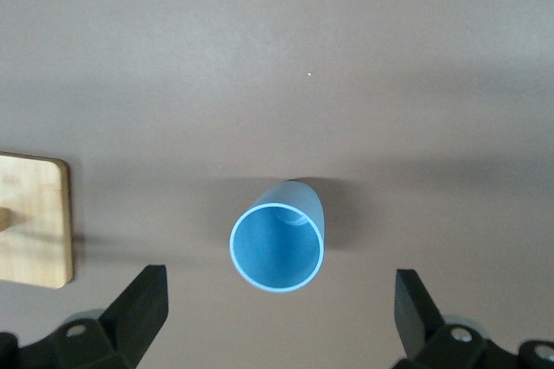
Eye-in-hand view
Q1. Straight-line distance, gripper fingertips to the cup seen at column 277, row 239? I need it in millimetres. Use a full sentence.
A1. Measured at the fingertips, my distance to the cup seen at column 277, row 239 is 235mm.

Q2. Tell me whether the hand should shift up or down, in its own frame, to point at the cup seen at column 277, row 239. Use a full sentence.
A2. To aim directly at the cup seen at column 277, row 239, the end effector must shift, in its own frame, down.

